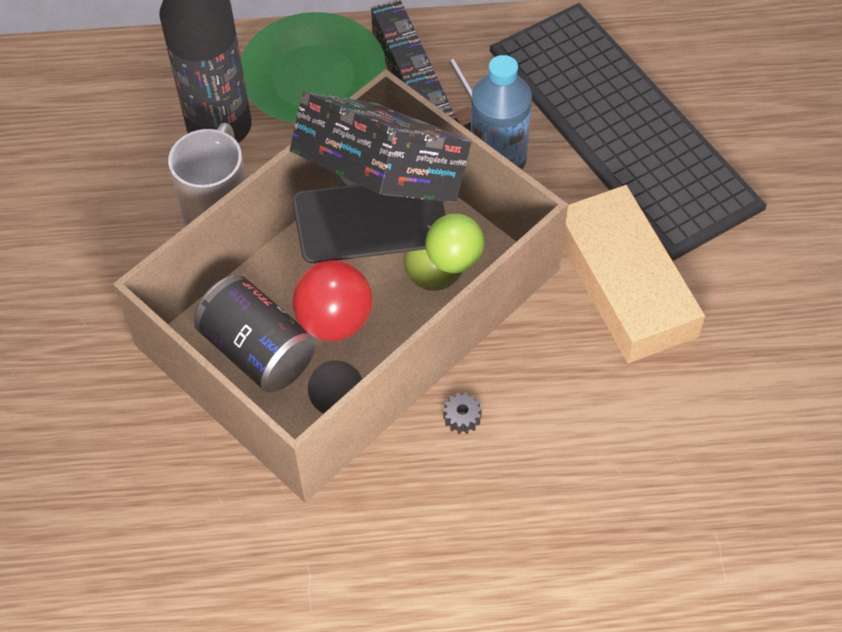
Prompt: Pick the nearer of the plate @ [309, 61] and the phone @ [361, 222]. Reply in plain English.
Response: The phone is the nearer one.

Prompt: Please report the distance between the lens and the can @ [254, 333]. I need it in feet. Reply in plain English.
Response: It's about 4.6 feet away.

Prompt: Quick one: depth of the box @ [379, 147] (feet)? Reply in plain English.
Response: About 4.4 feet.

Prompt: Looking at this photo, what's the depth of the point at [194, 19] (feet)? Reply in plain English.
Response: It's roughly 4.8 feet from the lens.

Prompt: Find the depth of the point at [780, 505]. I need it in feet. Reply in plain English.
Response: Roughly 4.6 feet.

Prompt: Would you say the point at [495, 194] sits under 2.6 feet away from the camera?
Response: No

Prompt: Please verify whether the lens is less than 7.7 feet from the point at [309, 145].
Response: Yes

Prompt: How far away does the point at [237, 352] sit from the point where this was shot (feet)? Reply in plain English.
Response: Looks like 4.7 feet.

